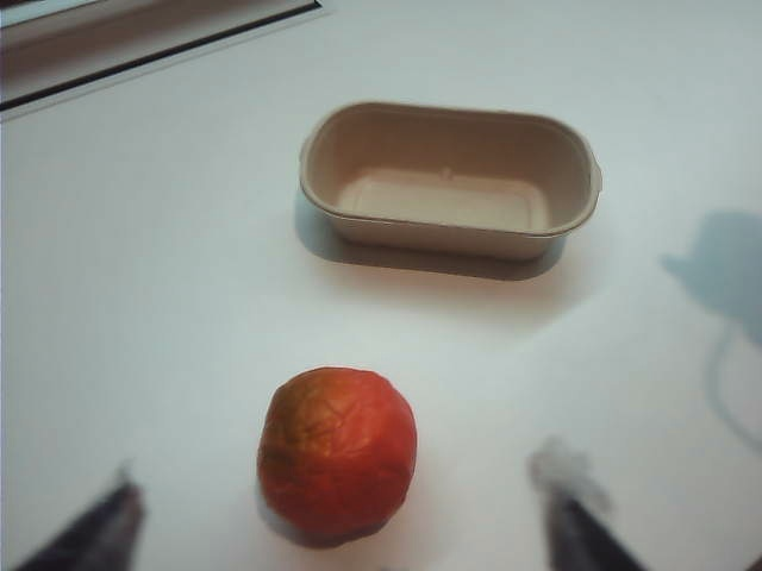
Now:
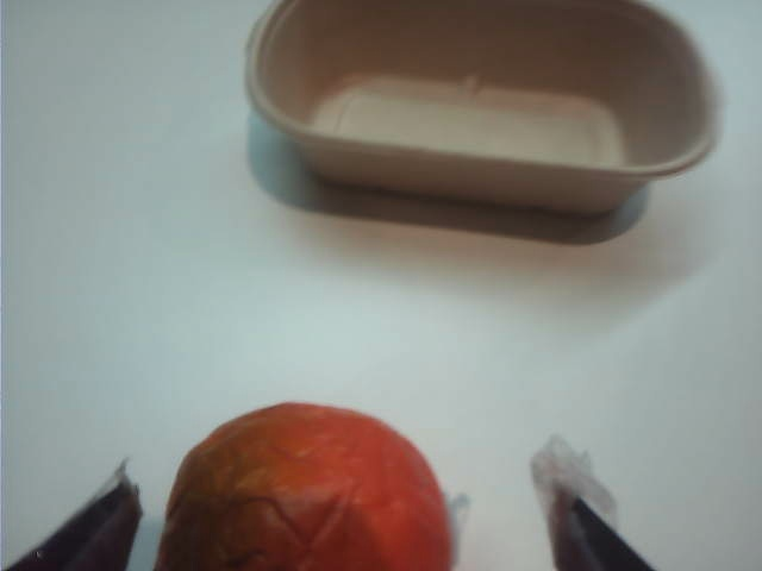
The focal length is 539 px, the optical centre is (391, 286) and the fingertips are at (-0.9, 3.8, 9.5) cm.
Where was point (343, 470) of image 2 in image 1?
[360, 390]
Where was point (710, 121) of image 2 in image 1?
[592, 194]
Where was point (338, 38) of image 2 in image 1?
[357, 145]
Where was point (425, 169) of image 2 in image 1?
[412, 232]
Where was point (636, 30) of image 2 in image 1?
[551, 135]
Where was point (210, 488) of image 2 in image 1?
[293, 398]
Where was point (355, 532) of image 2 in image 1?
[365, 415]
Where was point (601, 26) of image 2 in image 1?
[529, 134]
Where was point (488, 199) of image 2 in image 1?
[454, 251]
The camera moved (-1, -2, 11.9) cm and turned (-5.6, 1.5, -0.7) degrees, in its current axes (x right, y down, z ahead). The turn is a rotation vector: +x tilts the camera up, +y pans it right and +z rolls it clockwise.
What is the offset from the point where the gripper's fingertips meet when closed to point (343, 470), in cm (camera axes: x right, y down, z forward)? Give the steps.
Match in image 1: (360, 390)
Lens distortion: small
Corrected for the turn = (360, 390) rotated by (5.6, -1.5, 0.7) degrees = (345, 336)
Disparity in y = 336 - 470 = -134 px
Pixels from centre = 336 - 286 = 50 px
Depth = (focal length × move down - pixels from centre × move ahead) / disparity = (539 × (-2) - 50 × 11.9) / (-134) = (-1078 - 595) / (-134) = -1673 / (-134) = 12.5 cm
Right of the camera = (x - centre x) × depth / focal length = (343 - 391) × 12.5 / 539 = -1.1 cm
Down from the camera = (y - centre y) × depth / focal length = (470 - 286) × 12.5 / 539 = 4.3 cm
Offset = (right, down, depth) - fingertips = (-1.1, 4.3, 12.5) - (-0.9, 3.8, 9.5) = (-0.2, 0.5, 3.0) cm
Between the fingers? no
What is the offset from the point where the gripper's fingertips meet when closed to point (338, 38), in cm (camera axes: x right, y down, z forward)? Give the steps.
Match in image 1: (357, 145)
Lens distortion: small
Corrected for the turn = (357, 145) rotated by (5.6, -1.5, 0.7) degrees = (344, 86)
Disparity in y = 86 - 38 = 48 px
Pixels from centre = 86 - 286 = -200 px
Depth = (focal length × move down - pixels from centre × move ahead) / disparity = (539 × (-2) - (-200) × 11.9) / 48 = (-1078 - (-2380)) / 48 = 1302 / 48 = 27.1 cm
Right of the camera = (x - centre x) × depth / focal length = (338 - 391) × 27.1 / 539 = -2.7 cm
Down from the camera = (y - centre y) × depth / focal length = (38 - 286) × 27.1 / 539 = -12.5 cm
Offset = (right, down, depth) - fingertips = (-2.7, -12.5, 27.1) - (-0.9, 3.8, 9.5) = (-1.8, -16.3, 17.6) cm
Between the fingers? no
